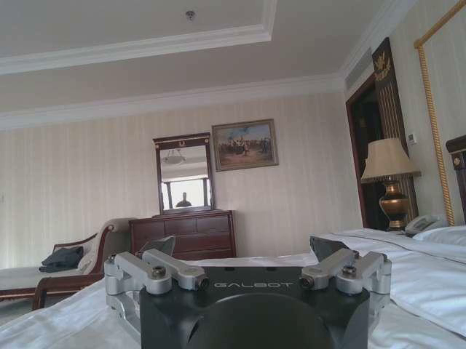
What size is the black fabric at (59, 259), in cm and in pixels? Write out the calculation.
True size ≈ 44.6 cm
Edge pixels: (41, 262), (81, 256)
Size in pixels = √((81 − 41)² + (262 − 256)²) = 40 px
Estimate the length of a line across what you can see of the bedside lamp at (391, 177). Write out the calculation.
True size ≈ 57.8 cm
Edge pixels: (371, 142), (408, 207)
Size in pixels = √((408 − 371)² + (207 − 142)²) = 75 px
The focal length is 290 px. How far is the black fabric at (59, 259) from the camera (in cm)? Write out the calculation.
Distance from the camera = focal length × true size ÷ size in pixels = 290 × 44.6 ÷ 40 = 323.4 cm
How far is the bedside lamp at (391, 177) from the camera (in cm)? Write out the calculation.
Distance from the camera = focal length × true size ÷ size in pixels = 290 × 57.8 ÷ 75 = 223.5 cm
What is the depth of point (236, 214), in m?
3.597
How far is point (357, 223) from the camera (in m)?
3.484
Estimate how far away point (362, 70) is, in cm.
306.5
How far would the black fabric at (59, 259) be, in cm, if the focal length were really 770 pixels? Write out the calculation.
Distance from the camera = focal length × true size ÷ size in pixels = 770 × 44.6 ÷ 40 = 858.5 cm
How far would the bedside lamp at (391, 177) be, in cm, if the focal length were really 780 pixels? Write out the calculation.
Distance from the camera = focal length × true size ÷ size in pixels = 780 × 57.8 ÷ 75 = 601.1 cm
